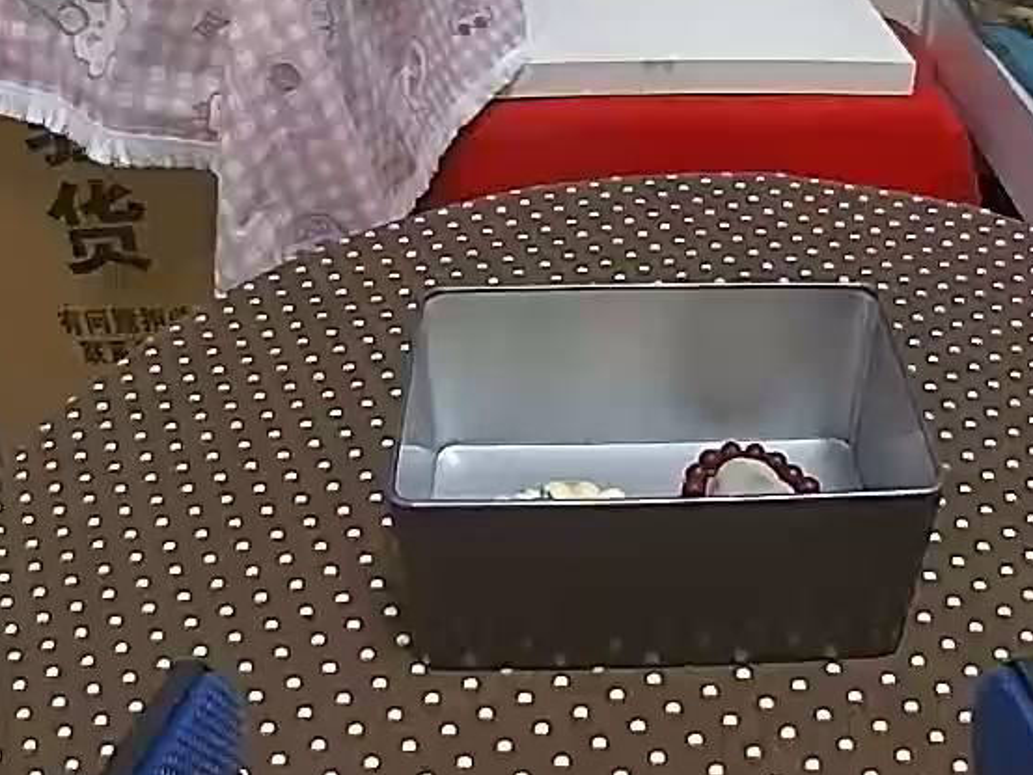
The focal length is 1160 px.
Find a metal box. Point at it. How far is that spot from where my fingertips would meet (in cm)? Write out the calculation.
Where the fingertips would meet: pixel (615, 679), depth ~ 13.1 cm
Metal box: pixel (532, 382), depth ~ 38.6 cm
Ahead = object depth - fingertip depth = 38.6 - 13.1 = 25.5 cm
Right of the fingertips ~ -2.8 cm
Down from the fingertips ~ -3.3 cm
Distance = sqrt(ahead**2 + right**2 + down**2) = sqrt(25.5**2 + (-2.8)**2 + (-3.3)**2) = 25.9 cm
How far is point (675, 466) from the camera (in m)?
0.398
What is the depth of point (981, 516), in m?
0.382
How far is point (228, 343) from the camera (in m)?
0.454
